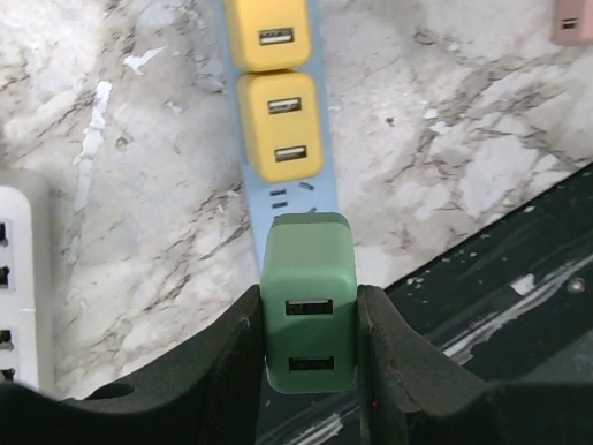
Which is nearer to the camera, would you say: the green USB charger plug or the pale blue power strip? Of the green USB charger plug and the pale blue power strip, the shallower in depth is the green USB charger plug.
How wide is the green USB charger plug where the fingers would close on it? For the green USB charger plug, the width is 0.023 meters.
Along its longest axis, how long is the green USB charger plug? The estimate for the length of the green USB charger plug is 0.051 meters.
